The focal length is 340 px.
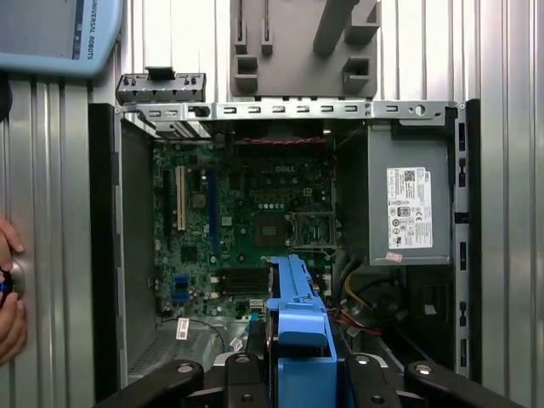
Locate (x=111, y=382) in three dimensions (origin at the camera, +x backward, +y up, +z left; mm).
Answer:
(-303, -158, 146)

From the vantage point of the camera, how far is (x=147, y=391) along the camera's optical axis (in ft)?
0.295

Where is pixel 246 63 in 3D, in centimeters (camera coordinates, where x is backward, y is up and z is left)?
(-43.8, 19.0, 3.4)

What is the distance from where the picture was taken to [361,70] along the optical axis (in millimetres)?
455

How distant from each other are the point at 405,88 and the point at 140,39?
1.260 ft

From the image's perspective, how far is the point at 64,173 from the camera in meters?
0.471

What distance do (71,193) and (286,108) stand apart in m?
0.348

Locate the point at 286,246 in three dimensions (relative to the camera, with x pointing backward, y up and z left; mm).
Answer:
(-456, -52, -20)

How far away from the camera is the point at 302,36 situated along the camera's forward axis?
1.536 feet

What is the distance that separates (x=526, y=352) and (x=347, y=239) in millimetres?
337

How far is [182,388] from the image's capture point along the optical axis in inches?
3.73

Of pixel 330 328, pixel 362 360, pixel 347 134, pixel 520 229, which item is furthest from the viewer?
pixel 520 229

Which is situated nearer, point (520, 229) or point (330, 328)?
point (330, 328)

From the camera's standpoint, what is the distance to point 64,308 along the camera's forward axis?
18.66 inches

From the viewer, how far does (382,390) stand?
9.0cm

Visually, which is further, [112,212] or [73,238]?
[73,238]

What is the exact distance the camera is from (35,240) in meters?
0.471

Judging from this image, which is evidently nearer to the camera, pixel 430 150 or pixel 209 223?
pixel 430 150

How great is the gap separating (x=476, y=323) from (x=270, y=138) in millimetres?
259

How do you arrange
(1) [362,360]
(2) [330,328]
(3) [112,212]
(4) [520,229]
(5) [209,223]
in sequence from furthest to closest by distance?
1. (4) [520,229]
2. (5) [209,223]
3. (3) [112,212]
4. (2) [330,328]
5. (1) [362,360]

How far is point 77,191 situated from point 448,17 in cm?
58.7

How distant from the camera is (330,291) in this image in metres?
0.447

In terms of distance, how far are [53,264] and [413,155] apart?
48.9 centimetres
